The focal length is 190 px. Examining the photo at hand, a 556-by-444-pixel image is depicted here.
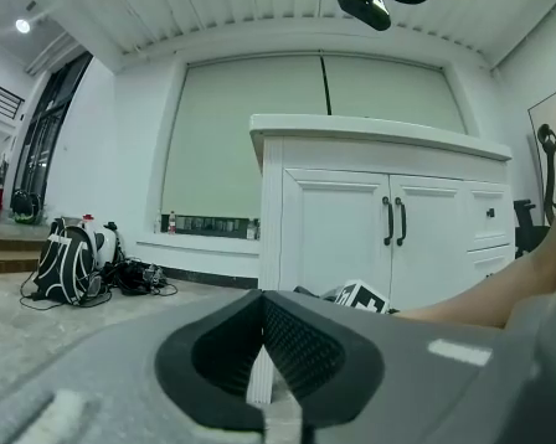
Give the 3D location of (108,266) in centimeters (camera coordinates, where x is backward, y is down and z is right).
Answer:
(-101.3, 34.8, -117.7)

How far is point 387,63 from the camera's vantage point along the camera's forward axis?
159.9cm

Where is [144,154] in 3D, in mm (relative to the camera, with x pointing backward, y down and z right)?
(-1504, -655, -1319)

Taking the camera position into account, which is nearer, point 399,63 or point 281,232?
point 281,232

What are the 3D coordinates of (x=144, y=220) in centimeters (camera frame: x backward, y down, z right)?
(-147.6, 0.7, -122.2)

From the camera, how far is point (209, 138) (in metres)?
1.655

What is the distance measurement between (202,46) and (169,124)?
1.062 meters

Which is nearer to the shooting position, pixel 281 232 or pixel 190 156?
pixel 281 232

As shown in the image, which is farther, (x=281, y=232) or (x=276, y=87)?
(x=276, y=87)

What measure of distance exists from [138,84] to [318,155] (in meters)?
2.565

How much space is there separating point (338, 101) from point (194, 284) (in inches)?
84.28

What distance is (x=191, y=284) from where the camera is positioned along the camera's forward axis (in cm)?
139.0

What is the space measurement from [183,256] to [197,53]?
2320 mm

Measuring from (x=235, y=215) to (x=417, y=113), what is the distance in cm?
214.1

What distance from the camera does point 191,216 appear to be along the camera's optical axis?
5.371 feet

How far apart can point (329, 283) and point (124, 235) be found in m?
1.895

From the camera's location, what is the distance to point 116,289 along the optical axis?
0.960 meters

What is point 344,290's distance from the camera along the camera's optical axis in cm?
32.8

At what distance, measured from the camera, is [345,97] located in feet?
5.262

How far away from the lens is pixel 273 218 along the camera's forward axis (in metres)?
0.442

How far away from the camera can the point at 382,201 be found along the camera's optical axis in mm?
451
